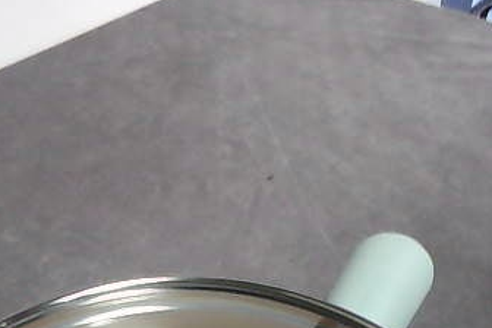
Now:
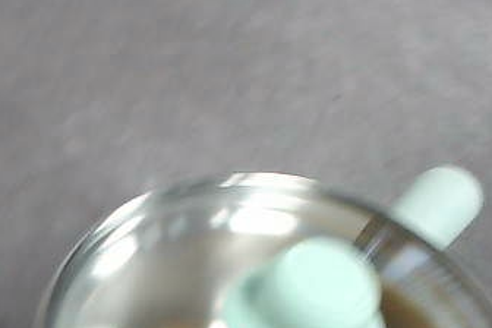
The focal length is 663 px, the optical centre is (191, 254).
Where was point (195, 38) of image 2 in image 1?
[113, 142]
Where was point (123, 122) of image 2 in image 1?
[42, 243]
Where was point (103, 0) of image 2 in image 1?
[12, 121]
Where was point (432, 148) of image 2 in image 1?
[384, 210]
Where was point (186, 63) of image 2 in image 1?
[106, 169]
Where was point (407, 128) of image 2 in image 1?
[353, 194]
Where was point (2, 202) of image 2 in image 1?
out of view
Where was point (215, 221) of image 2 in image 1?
out of view
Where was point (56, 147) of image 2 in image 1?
out of view
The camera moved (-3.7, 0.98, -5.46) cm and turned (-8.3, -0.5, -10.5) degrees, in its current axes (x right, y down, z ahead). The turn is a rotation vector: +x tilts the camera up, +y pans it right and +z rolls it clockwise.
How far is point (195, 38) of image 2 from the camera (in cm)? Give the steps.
Same point in image 1: (113, 142)
Lens distortion: small
Corrected for the turn = (113, 142) rotated by (8.3, 0.5, 10.5) degrees = (148, 28)
Parallax in x = 148 - 195 = -47 px
Pixels from centre = 148 - 191 = -43 px
Depth = (focal length * move right - pixels from centre * move ahead) / parallax = (663 * (-3.7) - (-43) * (-5.46)) / (-47) = (-2453.1 - 234.78) / (-47) = -2687.88 / (-47) = 57.2 cm
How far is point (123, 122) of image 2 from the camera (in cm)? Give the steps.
Same point in image 1: (42, 243)
Lens distortion: small
Corrected for the turn = (42, 243) rotated by (8.3, 0.5, 10.5) degrees = (59, 120)
Parallax in x = 59 - 123 = -64 px
Pixels from centre = 59 - 191 = -132 px
Depth = (focal length * move right - pixels from centre * move ahead) / parallax = (663 * (-3.7) - (-132) * (-5.46)) / (-64) = (-2453.1 - 720.72) / (-64) = -3173.82 / (-64) = 49.6 cm
